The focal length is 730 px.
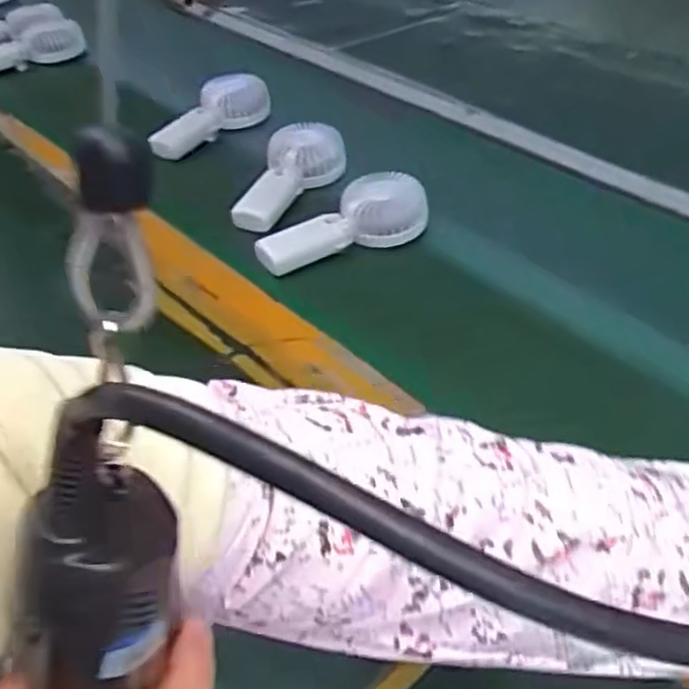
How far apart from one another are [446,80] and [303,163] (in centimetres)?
51.4

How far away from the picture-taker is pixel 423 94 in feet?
3.305

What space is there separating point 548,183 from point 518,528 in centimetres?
60.3

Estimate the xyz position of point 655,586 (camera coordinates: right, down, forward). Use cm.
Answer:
(13.3, 10.3, 31.2)

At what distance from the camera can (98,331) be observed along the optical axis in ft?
0.531

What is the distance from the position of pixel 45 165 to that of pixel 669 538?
0.817 m

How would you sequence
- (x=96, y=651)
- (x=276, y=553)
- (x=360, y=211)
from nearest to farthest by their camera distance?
(x=96, y=651) → (x=276, y=553) → (x=360, y=211)

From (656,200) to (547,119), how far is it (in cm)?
52.8

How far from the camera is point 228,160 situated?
947mm

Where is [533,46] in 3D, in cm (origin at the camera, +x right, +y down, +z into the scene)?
(30.8, -48.6, 117.3)

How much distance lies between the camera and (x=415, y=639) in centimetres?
31.1

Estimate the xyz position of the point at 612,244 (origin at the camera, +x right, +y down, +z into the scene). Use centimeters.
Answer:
(30.6, -11.4, 82.5)

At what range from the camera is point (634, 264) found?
847 mm

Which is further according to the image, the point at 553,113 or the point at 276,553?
the point at 553,113

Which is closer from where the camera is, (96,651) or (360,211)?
(96,651)

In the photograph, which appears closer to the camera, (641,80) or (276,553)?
(276,553)

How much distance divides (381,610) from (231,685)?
0.598ft

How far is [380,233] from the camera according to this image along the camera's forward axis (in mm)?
731

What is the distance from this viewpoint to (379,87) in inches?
41.99

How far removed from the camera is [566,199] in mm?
796

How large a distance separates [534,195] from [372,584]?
62.8 centimetres

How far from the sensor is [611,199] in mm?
784

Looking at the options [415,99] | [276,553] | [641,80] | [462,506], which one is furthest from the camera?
[641,80]
